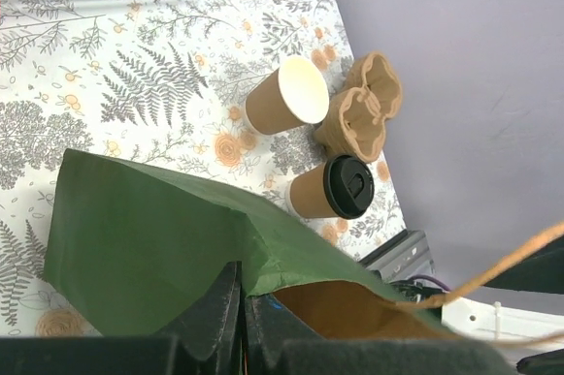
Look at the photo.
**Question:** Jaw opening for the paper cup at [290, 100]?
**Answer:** I'd estimate 7.6 cm.

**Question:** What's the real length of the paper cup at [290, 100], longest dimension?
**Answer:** Looks like 11.0 cm.

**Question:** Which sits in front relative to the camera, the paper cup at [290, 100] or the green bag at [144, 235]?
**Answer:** The green bag is closer to the camera.

